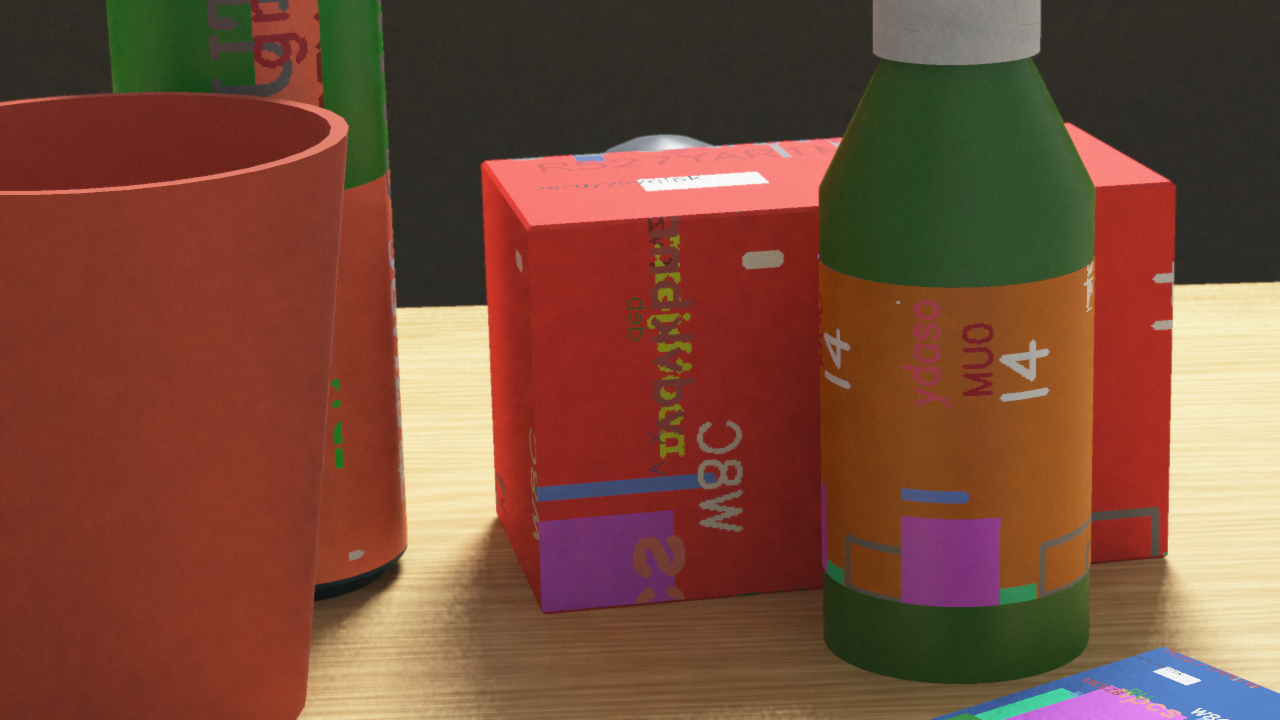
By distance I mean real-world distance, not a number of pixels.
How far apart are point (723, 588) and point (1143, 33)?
0.484 m

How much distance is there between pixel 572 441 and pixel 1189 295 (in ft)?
0.938

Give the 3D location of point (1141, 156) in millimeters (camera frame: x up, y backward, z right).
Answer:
(70, -1036, 173)

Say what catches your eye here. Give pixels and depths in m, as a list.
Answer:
- bottle (956, 357): 0.530 m

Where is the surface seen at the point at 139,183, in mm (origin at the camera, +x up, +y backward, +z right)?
(33, -561, -94)

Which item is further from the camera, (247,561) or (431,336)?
(431,336)

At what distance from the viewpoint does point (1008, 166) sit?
526 millimetres

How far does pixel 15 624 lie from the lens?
50.9 centimetres

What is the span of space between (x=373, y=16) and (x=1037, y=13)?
0.431 ft

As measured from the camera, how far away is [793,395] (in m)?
0.585

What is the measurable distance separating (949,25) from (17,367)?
0.560 feet

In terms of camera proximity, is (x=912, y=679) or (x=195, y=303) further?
(x=912, y=679)

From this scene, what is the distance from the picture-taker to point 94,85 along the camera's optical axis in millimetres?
1024

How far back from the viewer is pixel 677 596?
59.1cm

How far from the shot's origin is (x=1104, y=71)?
102.7 cm

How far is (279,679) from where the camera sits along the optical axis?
530 mm

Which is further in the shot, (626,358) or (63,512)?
(626,358)

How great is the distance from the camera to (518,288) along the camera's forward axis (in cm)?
58.5
